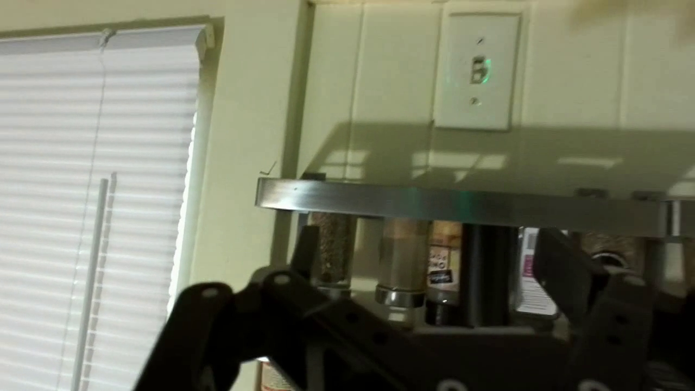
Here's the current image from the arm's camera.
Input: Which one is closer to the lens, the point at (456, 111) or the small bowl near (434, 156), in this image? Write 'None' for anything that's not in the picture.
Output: None
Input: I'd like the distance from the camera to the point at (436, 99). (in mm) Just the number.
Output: 397
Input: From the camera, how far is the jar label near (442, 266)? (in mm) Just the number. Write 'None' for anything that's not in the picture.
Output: 338
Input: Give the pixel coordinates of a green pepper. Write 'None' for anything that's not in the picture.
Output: None
